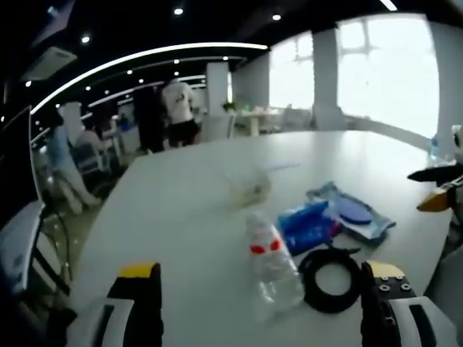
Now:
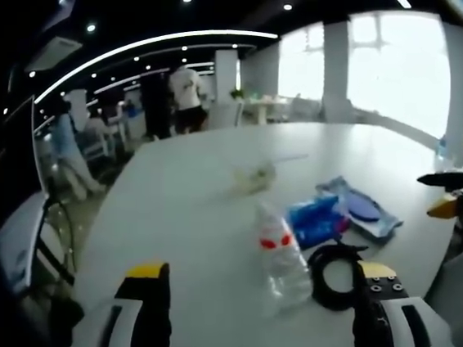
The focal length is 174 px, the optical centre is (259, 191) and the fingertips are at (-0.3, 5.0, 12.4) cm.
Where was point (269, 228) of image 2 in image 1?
[259, 234]
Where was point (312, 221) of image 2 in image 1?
[302, 227]
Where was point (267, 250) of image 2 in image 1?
[257, 255]
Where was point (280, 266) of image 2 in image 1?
[270, 271]
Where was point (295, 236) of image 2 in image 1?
[285, 241]
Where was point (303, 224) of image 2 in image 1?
[293, 230]
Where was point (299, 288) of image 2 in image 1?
[291, 292]
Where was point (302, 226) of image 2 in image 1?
[292, 232]
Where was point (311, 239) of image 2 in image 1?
[302, 245]
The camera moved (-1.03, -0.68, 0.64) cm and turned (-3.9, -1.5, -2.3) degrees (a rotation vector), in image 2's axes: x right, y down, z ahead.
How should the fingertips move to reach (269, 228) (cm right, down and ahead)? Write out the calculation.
Same point in image 1: (259, 234)
Lens distortion: small
Without the rotation = (259, 234) rotated by (3.9, 1.5, 2.3) degrees = (262, 222)
Shift in x = 262 − 269 = -7 px, too small to triangulate
Depth by eye ≈ 24.5 cm
Right of the camera ≈ 1.4 cm
Down from the camera ≈ 5.4 cm
From the fingertips = (right, down, depth) − fingertips = (1.4, 5.4, 24.5) − (-0.3, 5.0, 12.4) = (1.7, 0.4, 12.1) cm
Is that point where the fingertips would close? no
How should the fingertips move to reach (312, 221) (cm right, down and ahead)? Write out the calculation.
Same point in image 1: (302, 227)
Lens distortion: small
Without the rotation = (302, 227) rotated by (3.9, 1.5, 2.3) degrees = (305, 217)
Shift in x = 305 − 312 = -7 px, too small to triangulate
Depth by eye ≈ 30.7 cm
Right of the camera ≈ 9.6 cm
Down from the camera ≈ 5.5 cm
From the fingertips = (right, down, depth) − fingertips = (9.6, 5.5, 30.7) − (-0.3, 5.0, 12.4) = (9.9, 0.5, 18.3) cm
Is that point where the fingertips would close? no
